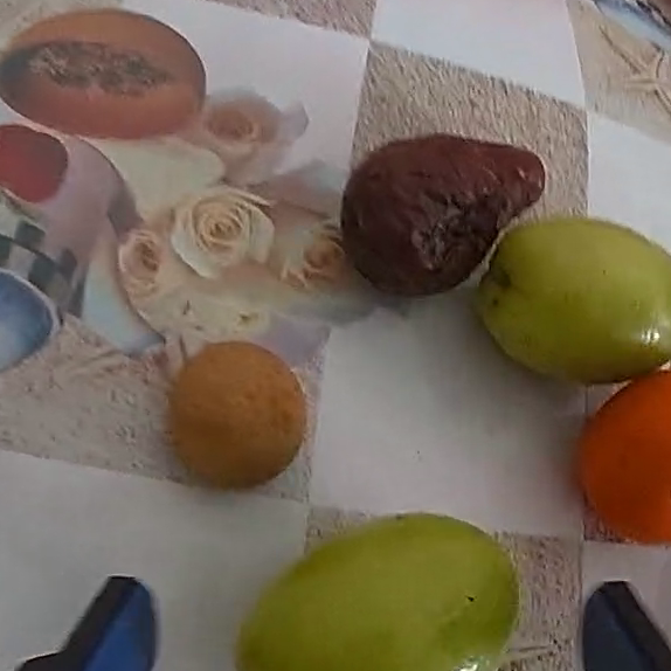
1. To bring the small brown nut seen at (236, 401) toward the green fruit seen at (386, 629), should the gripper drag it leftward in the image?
No.
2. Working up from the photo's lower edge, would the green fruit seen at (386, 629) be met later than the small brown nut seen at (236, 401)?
No.
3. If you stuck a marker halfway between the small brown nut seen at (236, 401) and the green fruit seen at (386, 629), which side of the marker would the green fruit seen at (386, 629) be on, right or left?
Right.
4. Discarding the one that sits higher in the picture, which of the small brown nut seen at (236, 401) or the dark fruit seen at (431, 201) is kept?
The small brown nut.
